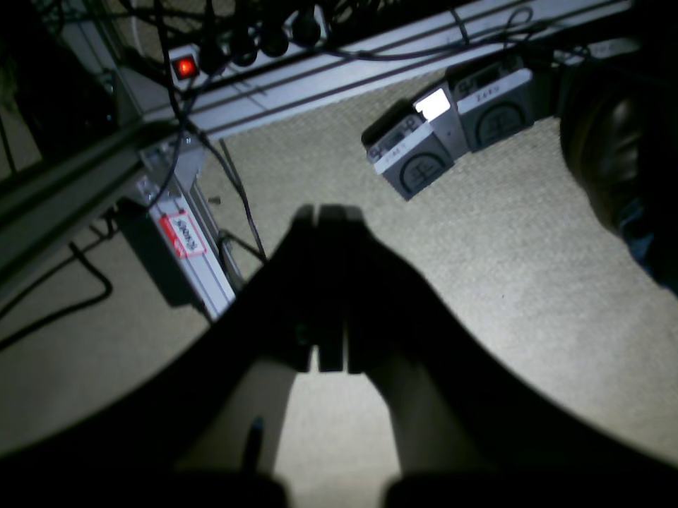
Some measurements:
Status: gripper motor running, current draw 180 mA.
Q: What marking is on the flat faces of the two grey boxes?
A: A circle with a cross in it.
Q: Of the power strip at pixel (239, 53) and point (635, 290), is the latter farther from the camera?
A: yes
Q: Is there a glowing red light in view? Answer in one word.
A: Yes
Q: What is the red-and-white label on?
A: The red-and-white label is on a grey metal bar.
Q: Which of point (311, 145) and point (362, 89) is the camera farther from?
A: point (311, 145)
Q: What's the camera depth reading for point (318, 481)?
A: about 112.0 cm
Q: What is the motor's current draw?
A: The gripper motor's current draw is 180 mA.
